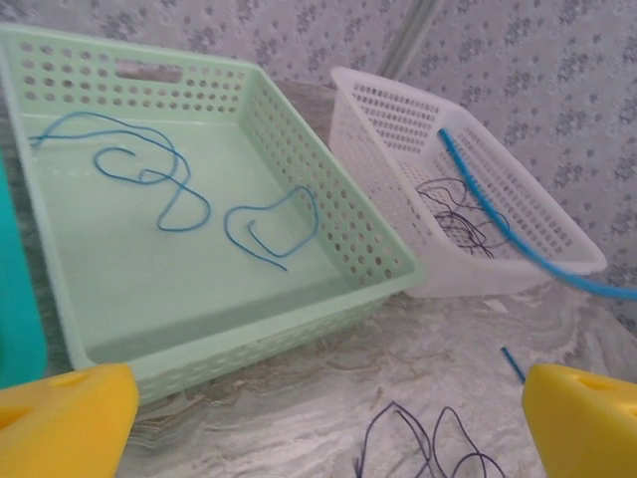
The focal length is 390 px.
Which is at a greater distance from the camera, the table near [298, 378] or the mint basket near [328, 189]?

The mint basket.

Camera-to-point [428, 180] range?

About 24.7 inches.

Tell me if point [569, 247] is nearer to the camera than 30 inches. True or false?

True.

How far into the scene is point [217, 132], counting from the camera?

About 18.9 inches.

